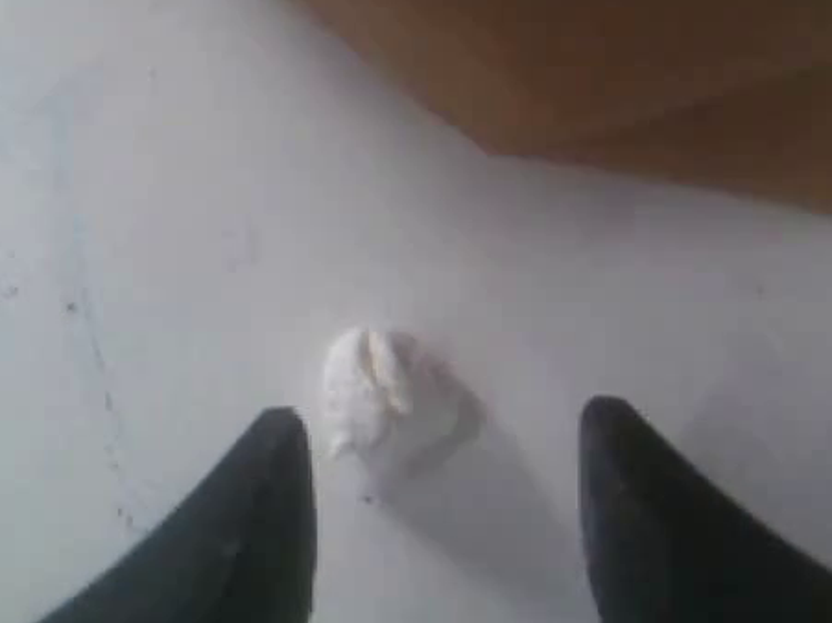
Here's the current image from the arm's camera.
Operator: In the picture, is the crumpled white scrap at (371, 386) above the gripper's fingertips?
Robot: yes
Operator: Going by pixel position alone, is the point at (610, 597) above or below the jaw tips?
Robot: below
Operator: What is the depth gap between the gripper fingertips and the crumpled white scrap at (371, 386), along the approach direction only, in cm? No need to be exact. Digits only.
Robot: 3
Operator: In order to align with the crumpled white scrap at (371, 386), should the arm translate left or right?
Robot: left
